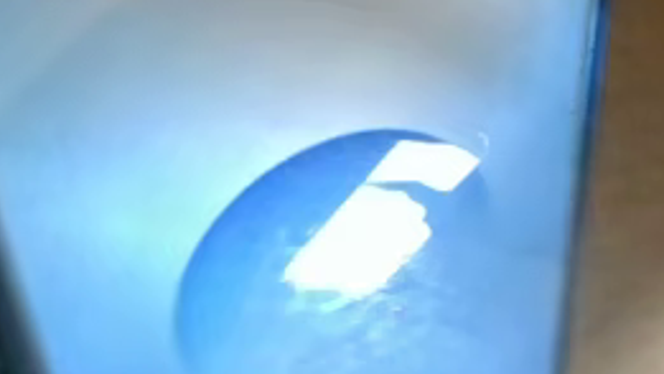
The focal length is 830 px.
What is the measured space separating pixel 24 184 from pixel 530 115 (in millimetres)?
59

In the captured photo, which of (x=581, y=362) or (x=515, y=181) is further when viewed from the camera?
(x=581, y=362)

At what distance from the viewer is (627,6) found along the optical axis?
116 millimetres

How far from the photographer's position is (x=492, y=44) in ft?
0.311

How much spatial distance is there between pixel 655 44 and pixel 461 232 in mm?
45

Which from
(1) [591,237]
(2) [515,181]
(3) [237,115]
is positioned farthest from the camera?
(1) [591,237]

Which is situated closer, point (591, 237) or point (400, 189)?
point (400, 189)

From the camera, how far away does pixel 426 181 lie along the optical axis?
101mm

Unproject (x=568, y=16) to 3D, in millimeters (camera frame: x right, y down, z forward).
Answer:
(29, -21, 97)

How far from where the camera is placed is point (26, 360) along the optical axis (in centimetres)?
9.5

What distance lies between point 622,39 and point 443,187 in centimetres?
4.0

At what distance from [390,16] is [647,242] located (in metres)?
0.084

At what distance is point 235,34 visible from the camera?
8.1 cm

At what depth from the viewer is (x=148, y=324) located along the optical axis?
0.096m

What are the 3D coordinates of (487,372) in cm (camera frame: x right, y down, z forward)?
(2.4, 2.8, 12.7)

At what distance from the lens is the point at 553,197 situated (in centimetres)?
11.3

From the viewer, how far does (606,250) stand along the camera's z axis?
143mm

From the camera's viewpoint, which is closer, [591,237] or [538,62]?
[538,62]

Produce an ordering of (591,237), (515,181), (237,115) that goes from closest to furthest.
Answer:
(237,115), (515,181), (591,237)

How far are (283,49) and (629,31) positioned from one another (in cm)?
6.1

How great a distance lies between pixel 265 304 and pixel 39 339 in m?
0.025

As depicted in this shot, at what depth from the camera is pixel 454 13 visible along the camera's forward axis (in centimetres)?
9.0

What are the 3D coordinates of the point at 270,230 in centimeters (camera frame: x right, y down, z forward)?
(-0.7, 0.5, 9.6)
